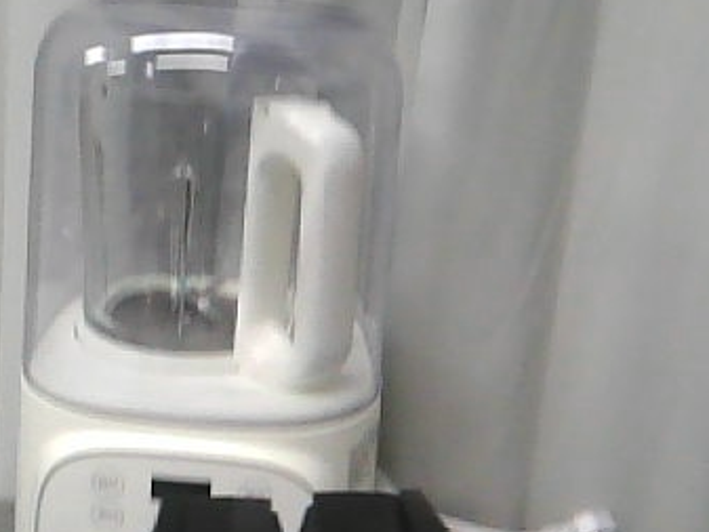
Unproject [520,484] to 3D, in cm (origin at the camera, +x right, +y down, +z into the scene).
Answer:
(11.6, 15.3, 73.4)

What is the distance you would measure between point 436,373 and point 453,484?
0.084 metres

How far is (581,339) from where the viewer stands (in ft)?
2.335

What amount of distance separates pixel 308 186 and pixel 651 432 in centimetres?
34.0

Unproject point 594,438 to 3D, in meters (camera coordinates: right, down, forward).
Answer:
(0.164, 0.119, 0.724)

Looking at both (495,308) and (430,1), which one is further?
(495,308)

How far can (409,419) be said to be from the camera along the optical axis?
0.718m

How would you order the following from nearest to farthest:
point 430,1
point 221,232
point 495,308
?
point 221,232 < point 430,1 < point 495,308

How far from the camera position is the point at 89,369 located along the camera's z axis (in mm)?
537

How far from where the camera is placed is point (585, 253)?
2.302 ft

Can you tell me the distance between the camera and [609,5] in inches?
26.38

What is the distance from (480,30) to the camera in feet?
2.113

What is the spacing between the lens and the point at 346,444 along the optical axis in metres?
0.537

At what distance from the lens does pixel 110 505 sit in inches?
20.33

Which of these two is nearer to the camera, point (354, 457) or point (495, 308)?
point (354, 457)

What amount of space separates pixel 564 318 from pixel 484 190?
0.354 ft

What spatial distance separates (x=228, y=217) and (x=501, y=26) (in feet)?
0.719

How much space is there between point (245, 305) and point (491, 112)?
0.215 meters

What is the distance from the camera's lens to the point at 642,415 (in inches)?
28.20

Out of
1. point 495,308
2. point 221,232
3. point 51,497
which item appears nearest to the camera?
point 51,497

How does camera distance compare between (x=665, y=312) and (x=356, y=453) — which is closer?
(x=356, y=453)

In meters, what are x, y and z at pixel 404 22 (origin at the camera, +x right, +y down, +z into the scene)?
(0.032, -0.156, 0.674)

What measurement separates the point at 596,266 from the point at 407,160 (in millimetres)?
147
